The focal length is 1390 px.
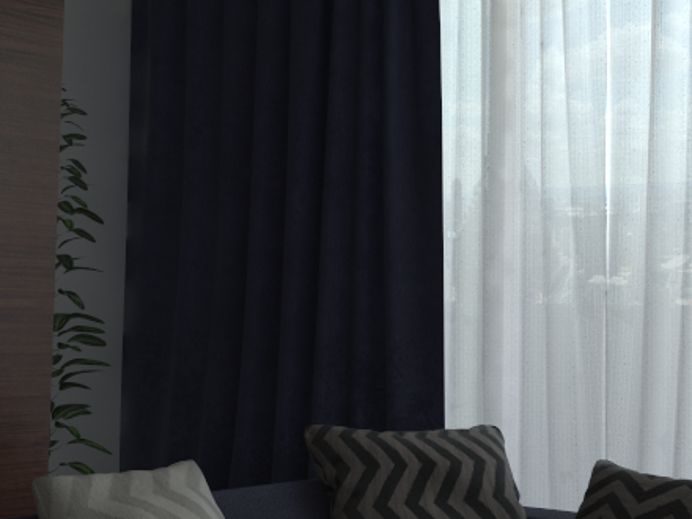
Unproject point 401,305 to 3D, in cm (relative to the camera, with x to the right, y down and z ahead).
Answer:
(19, 16, 481)

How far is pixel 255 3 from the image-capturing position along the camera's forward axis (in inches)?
211

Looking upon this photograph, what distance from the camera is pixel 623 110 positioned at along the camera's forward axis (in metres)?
4.36

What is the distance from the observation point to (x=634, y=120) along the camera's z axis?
4.35m

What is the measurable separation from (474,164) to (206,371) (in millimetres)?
1394

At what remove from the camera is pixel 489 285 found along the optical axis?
4630 millimetres

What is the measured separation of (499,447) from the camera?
3.83m

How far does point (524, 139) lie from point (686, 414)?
1048 mm

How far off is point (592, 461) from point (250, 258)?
1.55 m

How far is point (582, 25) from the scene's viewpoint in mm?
4499

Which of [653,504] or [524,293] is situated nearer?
[653,504]

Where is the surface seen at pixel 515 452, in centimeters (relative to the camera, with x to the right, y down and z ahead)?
(56, 64, 462)

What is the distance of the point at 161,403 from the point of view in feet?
18.4

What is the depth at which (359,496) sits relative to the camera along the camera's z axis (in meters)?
3.59

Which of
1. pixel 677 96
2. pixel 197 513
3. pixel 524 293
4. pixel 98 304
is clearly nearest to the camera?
pixel 197 513

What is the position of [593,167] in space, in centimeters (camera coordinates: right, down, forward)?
(80, -30, 444)

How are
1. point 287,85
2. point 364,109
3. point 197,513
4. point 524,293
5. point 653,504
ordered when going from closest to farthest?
point 197,513, point 653,504, point 524,293, point 364,109, point 287,85

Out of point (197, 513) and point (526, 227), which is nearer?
point (197, 513)

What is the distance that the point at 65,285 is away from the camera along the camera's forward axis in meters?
5.51

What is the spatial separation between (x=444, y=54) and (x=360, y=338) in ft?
3.42

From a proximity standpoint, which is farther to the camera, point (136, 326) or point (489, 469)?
point (136, 326)

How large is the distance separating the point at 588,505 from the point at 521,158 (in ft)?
4.63

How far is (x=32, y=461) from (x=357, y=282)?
1.36 metres
